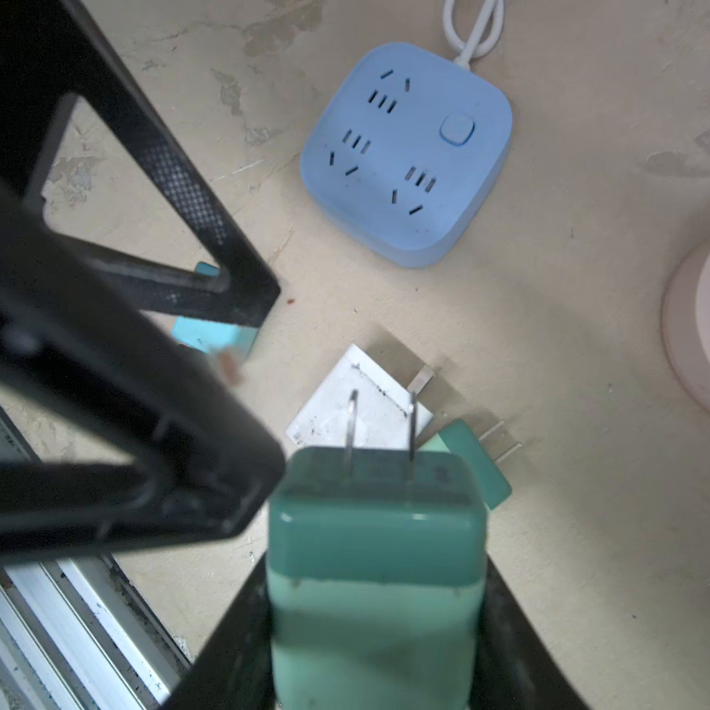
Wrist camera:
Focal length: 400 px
Jaw opening for the blue square power strip? A rough figure will do. Reply in plain English. A gripper closing on the blue square power strip needs an opening of about 0.10 m.
